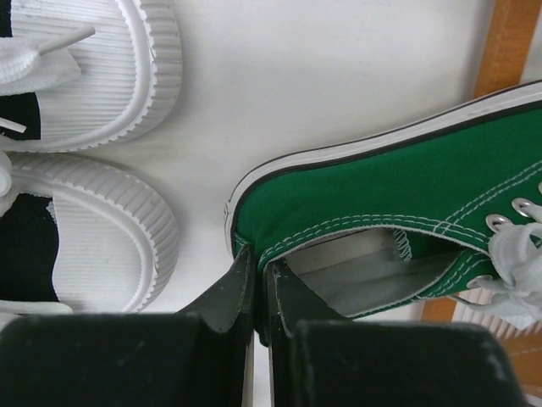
For point [469, 154] and point [280, 289], which is farther from the camera?
Point [469, 154].
Tell me if point [183, 38] is beyond 310 mm from the camera.
No.
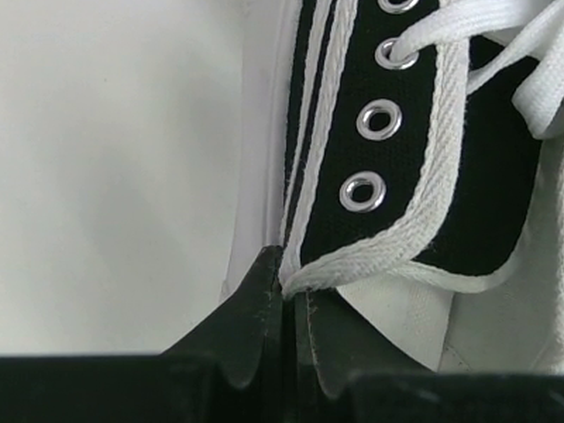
For point [347, 371] and point [523, 140], which is farther from the camera?
Point [523, 140].
Tell me if point [368, 148] is beyond 71 mm from the camera.
Yes.
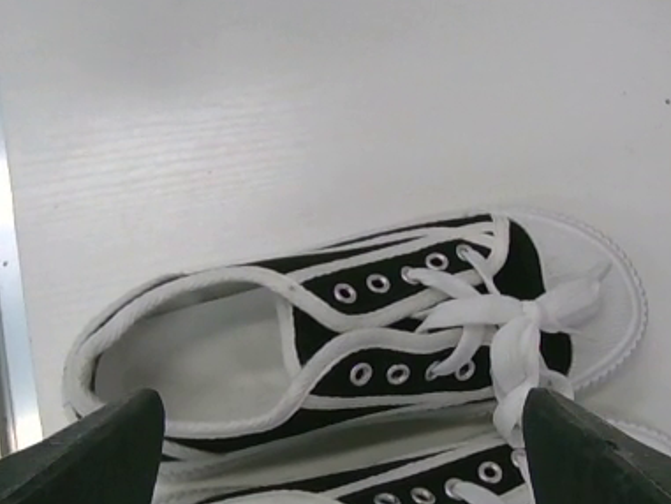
For point [162, 383] and point [550, 126], which is farther from the camera?
Point [550, 126].
Tell me if point [486, 0] is beyond 240 mm from the camera.
Yes.
